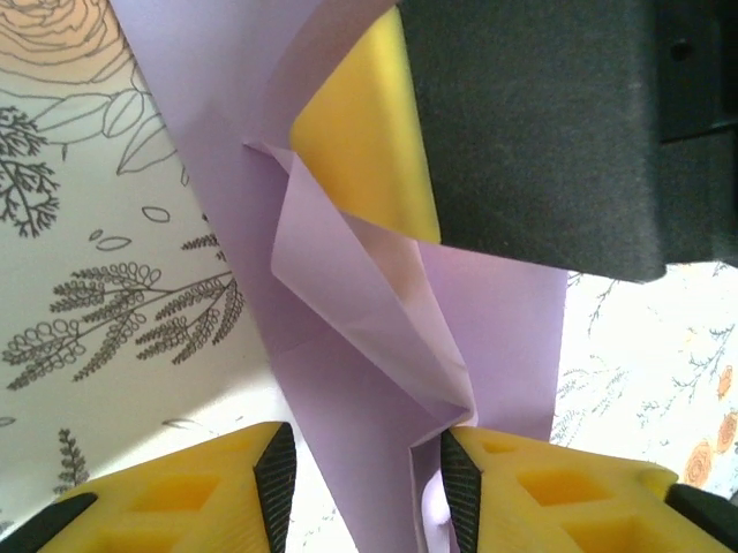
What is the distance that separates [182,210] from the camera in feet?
0.32

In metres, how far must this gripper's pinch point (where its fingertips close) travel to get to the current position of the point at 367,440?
0.02

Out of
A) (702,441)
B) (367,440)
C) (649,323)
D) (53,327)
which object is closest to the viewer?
(53,327)

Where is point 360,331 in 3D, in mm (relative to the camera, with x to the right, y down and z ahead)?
(-3, 12, 97)

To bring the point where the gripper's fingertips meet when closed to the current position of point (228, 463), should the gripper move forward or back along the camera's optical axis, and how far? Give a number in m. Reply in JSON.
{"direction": "back", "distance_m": 0.022}

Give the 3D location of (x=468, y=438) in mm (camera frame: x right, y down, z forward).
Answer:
(18, 30, 84)

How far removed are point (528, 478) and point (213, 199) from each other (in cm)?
8.4

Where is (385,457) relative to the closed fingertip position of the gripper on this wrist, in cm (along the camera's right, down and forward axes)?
(0.1, 1.1, 1.9)

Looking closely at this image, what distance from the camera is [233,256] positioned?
105 millimetres

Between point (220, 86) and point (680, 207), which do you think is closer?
point (680, 207)

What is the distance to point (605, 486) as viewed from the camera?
0.213 ft

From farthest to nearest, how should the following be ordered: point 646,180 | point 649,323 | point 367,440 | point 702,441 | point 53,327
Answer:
point 702,441 > point 649,323 > point 367,440 > point 53,327 > point 646,180

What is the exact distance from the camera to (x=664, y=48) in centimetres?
6.4

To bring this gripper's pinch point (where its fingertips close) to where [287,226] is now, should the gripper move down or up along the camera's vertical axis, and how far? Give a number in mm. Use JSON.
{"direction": "up", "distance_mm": 45}

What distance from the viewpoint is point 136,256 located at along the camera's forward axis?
0.310ft

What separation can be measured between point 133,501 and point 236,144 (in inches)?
2.91

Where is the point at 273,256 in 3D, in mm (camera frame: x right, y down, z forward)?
(-22, -5, 98)

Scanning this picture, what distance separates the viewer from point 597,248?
2.64 inches

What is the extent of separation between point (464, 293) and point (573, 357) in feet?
0.25

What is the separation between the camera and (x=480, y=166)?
67mm

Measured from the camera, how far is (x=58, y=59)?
0.273 feet

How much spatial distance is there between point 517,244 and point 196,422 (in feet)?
0.27

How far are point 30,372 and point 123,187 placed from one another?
0.134ft

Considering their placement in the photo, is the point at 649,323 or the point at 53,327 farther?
the point at 649,323

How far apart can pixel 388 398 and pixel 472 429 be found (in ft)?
0.09

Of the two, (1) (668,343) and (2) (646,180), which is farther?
(1) (668,343)

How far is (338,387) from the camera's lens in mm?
117
